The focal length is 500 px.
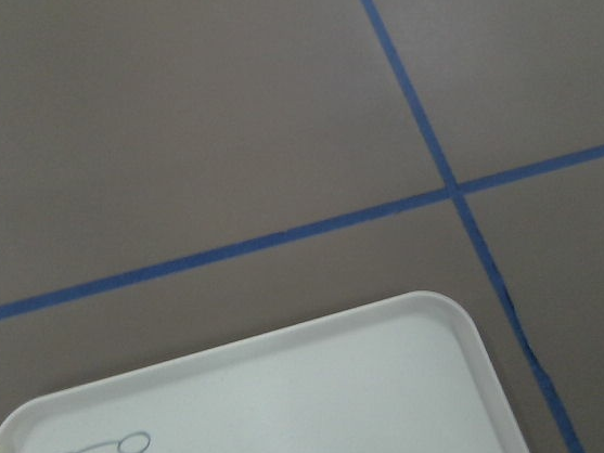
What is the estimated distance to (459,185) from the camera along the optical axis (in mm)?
382

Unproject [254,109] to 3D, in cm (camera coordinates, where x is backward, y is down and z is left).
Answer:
(-39.8, -9.2, 3.8)

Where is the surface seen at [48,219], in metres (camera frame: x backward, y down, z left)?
(-0.356, -0.005, 0.180)

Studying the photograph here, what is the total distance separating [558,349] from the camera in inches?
13.43

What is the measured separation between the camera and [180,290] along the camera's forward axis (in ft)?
1.123

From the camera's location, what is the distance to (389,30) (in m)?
0.433

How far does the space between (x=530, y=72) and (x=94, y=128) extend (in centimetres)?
35.6

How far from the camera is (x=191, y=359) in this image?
12.50 inches

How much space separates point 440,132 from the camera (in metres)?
0.399

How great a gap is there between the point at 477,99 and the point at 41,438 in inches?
15.56

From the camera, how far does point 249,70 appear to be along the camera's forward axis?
41.1cm

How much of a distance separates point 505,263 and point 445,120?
0.122m

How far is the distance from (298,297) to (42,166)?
0.212 metres

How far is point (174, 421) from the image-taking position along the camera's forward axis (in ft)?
1.018

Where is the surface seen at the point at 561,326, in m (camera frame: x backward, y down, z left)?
(-0.347, 0.069, -0.178)

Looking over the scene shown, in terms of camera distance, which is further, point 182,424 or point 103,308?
point 103,308

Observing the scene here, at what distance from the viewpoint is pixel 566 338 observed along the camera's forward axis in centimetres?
34.4

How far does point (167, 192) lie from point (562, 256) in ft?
0.952

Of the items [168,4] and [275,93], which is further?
[168,4]

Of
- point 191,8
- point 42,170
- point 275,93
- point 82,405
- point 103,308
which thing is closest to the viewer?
point 82,405

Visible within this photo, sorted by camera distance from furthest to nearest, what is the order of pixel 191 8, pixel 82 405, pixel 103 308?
pixel 191 8, pixel 103 308, pixel 82 405

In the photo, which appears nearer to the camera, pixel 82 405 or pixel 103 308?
pixel 82 405

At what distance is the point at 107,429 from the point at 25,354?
0.074 metres
